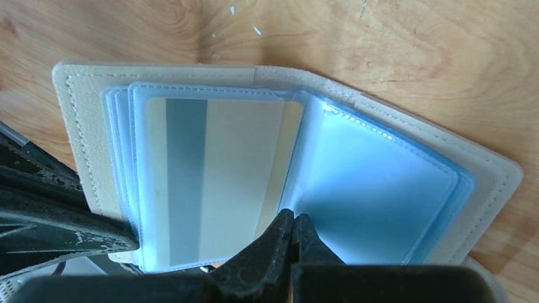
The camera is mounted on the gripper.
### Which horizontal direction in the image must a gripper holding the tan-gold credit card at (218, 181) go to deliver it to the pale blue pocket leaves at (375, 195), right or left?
right

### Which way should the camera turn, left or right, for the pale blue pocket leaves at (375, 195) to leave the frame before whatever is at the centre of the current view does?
left

